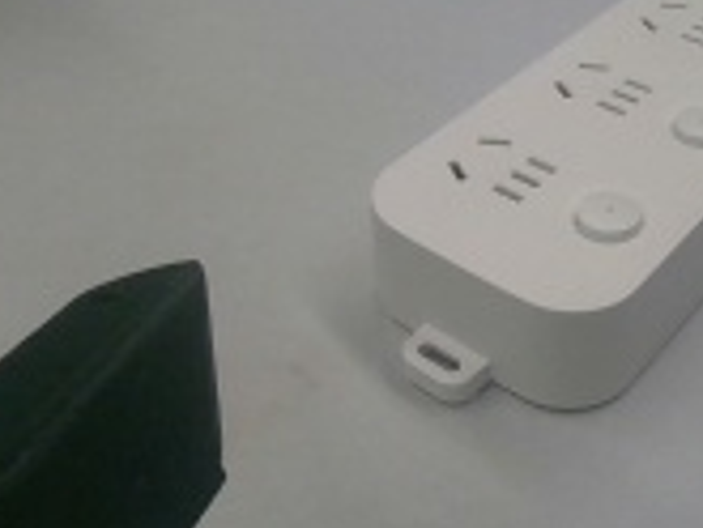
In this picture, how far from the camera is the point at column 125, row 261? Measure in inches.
Approximately 9.6 inches.
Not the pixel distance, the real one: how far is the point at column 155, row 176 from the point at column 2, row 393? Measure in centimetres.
Approximately 19.8 centimetres.
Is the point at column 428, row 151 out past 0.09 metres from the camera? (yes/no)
Yes.
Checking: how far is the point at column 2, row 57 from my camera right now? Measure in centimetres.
Approximately 32.3 centimetres.
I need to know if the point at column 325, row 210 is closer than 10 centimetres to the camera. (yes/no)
No.
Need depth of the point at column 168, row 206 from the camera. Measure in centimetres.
Approximately 26.0 centimetres.
